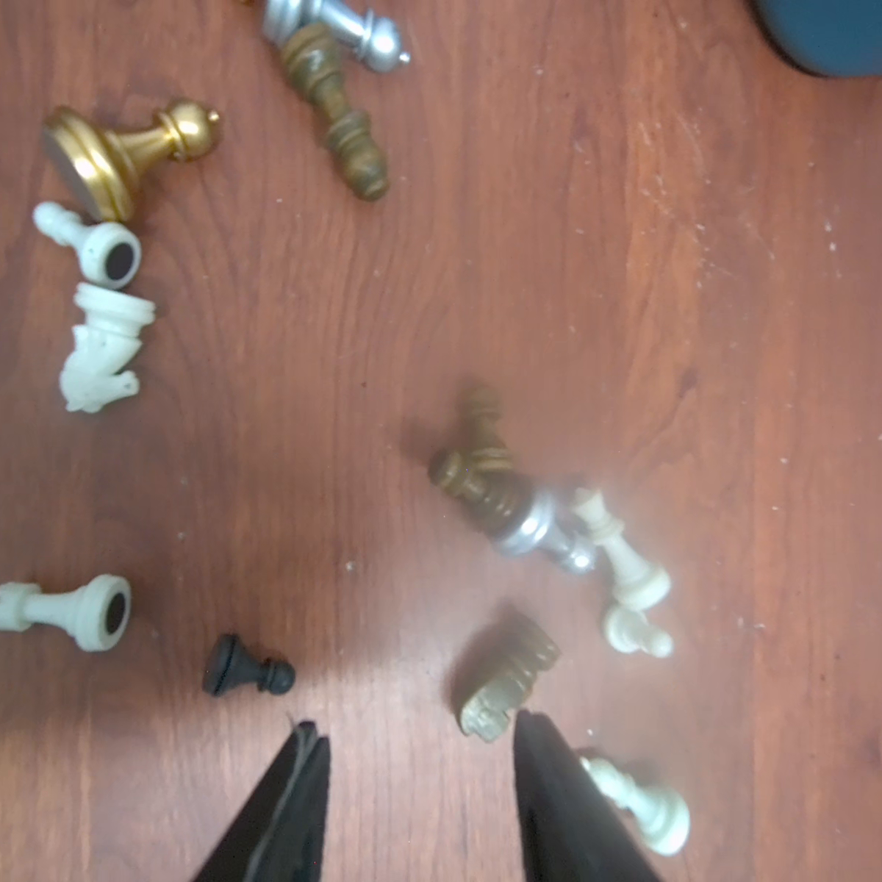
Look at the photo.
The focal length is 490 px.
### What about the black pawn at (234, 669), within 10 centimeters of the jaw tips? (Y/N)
Y

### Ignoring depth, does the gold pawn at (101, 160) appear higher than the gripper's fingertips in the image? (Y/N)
Y

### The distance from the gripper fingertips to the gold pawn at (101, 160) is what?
roughly 14.2 centimeters

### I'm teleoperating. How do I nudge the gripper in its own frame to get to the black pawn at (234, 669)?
5.4 centimeters to the left, 2.5 centimeters down and 3.3 centimeters forward

